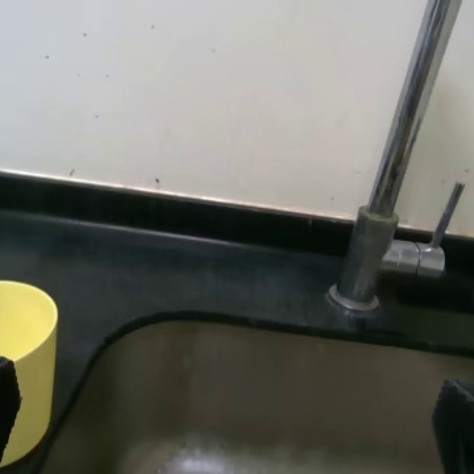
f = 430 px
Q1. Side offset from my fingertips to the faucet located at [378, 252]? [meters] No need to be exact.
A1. Roughly 0.10 m to the right for the faucet located at [378, 252].

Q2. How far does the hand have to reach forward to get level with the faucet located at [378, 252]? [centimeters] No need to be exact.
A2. About 21 cm.

